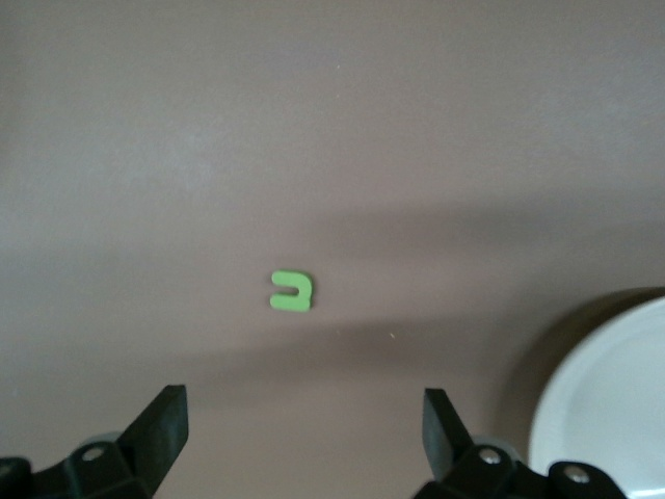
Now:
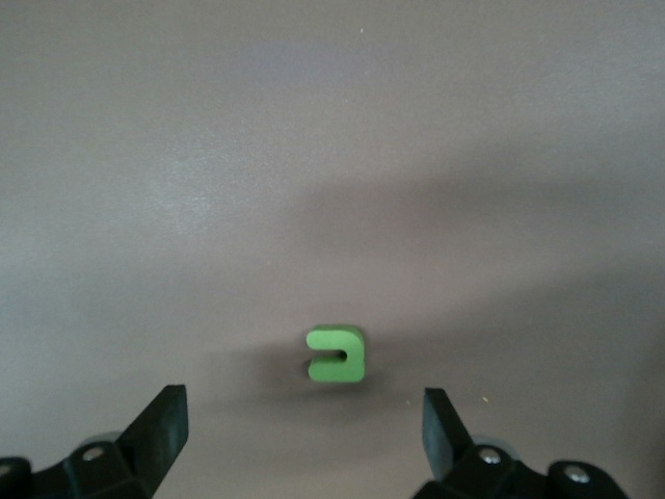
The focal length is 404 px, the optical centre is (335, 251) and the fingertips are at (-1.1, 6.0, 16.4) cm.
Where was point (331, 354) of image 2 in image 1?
[288, 290]
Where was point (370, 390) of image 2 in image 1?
[312, 319]
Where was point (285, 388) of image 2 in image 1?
[250, 312]
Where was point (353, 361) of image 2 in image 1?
[303, 296]
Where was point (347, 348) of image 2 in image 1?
[300, 287]
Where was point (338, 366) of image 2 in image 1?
[291, 299]
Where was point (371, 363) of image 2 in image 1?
[316, 299]
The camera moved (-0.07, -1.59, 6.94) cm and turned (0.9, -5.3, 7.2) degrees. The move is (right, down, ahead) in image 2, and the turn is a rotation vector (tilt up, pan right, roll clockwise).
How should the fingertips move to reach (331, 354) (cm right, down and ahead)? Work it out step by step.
Match in image 1: (288, 290)
Lens distortion: small
Without the rotation = (288, 290) rotated by (-0.9, 5.3, -7.2) degrees = (331, 299)
Parallax in y = 299 − 354 = -55 px
Pixels from centre = 299 − 251 = 48 px
Depth = (focal length × move down − pixels from centre × move ahead) / parallax = (404 × (-1.59) − 48 × 6.94) / (-55) = (-642.36 − 333.12) / (-55) = -975.48 / (-55) = 17.7 cm
Right of the camera = (x − centre x) × depth / focal length = (331 − 335) × 17.7 / 404 = -0.2 cm
Down from the camera = (y − centre y) × depth / focal length = (354 − 251) × 17.7 / 404 = 4.5 cm
From the fingertips = (right, down, depth) − fingertips = (-0.2, 4.5, 17.7) − (-1.1, 6.0, 16.4) = (0.9, -1.5, 1.3) cm
Between the fingers? maybe
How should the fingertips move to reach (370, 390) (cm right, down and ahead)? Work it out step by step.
Match in image 1: (312, 319)
Lens distortion: small
Without the rotation = (312, 319) rotated by (-0.9, 5.3, -7.2) degrees = (358, 326)
Parallax in y = 326 − 390 = -64 px
Pixels from centre = 326 − 251 = 75 px
Depth = (focal length × move down − pixels from centre × move ahead) / parallax = (404 × (-1.59) − 75 × 6.94) / (-64) = (-642.36 − 520.5) / (-64) = -1162.86 / (-64) = 18.2 cm
Right of the camera = (x − centre x) × depth / focal length = (370 − 335) × 18.2 / 404 = 1.6 cm
Down from the camera = (y − centre y) × depth / focal length = (390 − 251) × 18.2 / 404 = 6.3 cm
From the fingertips = (right, down, depth) − fingertips = (1.6, 6.3, 18.2) − (-1.1, 6.0, 16.4) = (2.7, 0.3, 1.8) cm
Between the fingers? no
